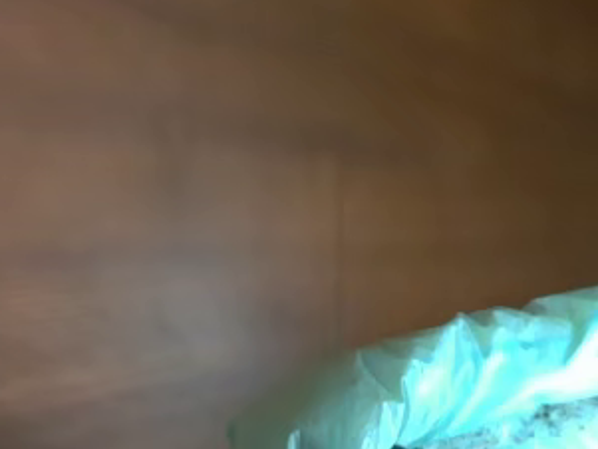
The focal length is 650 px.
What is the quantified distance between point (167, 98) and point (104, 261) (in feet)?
0.259

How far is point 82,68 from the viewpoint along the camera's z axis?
0.266 metres

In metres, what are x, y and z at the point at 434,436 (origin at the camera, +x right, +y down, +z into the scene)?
(0.022, 0.035, 0.104)

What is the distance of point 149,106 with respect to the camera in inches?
11.27

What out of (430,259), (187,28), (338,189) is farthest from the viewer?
(430,259)

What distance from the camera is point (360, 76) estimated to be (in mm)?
388

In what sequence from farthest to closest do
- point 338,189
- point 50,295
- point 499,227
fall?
point 499,227 → point 338,189 → point 50,295

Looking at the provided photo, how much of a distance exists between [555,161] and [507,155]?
0.089m

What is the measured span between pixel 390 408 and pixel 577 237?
553mm

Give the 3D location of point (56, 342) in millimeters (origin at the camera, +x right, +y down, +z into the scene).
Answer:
(-91, 45, 247)

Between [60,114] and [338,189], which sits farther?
[338,189]

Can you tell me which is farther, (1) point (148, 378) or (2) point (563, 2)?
(2) point (563, 2)

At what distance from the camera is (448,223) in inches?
17.23

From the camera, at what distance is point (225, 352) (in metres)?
0.300

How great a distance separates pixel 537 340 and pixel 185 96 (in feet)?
0.729

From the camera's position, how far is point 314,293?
0.344m

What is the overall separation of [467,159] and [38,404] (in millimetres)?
332

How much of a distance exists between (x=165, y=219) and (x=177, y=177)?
2.0 centimetres

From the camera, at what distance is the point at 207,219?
301mm

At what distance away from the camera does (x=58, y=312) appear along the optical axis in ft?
0.818

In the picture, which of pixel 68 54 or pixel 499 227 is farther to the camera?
pixel 499 227

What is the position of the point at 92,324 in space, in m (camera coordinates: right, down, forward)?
(-0.081, 0.040, 0.258)

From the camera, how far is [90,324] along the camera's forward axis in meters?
0.257
